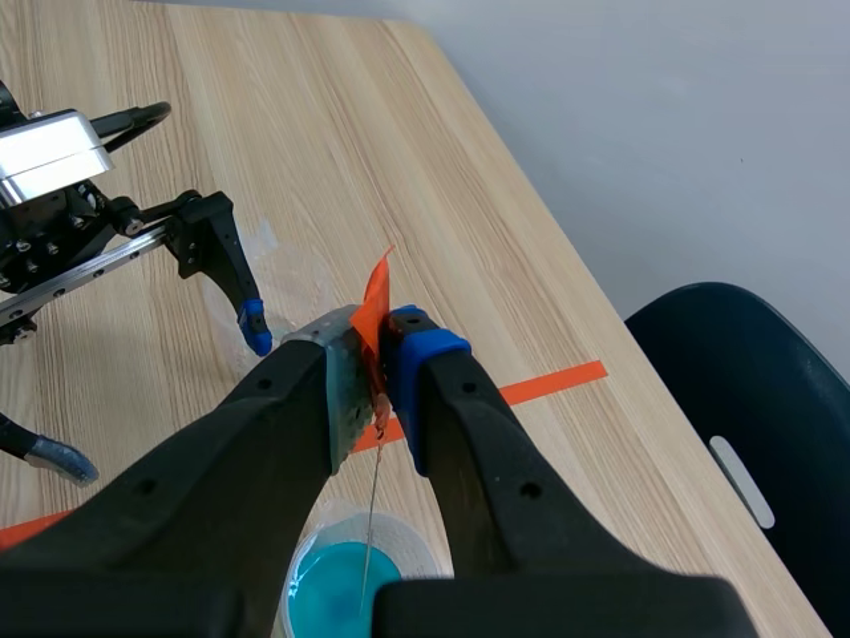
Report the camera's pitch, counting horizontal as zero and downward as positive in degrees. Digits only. 53
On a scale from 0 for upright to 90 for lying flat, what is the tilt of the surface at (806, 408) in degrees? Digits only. 29
